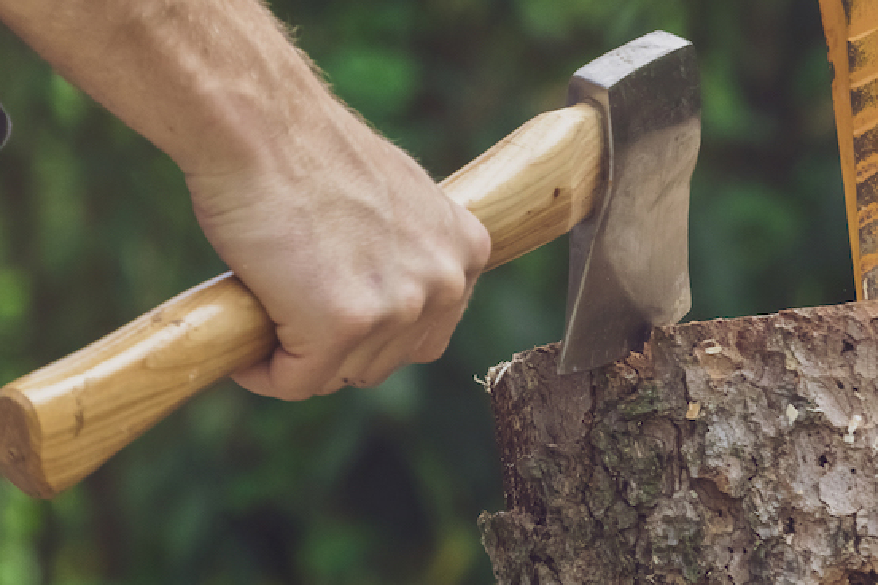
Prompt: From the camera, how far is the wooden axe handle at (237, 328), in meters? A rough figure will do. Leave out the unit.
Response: 1.01

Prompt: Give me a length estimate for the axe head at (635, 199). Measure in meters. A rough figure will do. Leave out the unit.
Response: 0.15

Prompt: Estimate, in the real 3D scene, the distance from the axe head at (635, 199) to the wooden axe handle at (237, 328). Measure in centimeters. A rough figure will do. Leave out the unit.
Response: 24

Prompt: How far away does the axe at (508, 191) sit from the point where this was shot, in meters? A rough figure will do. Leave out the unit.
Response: 1.11

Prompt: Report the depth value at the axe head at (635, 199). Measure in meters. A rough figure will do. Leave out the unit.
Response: 1.17

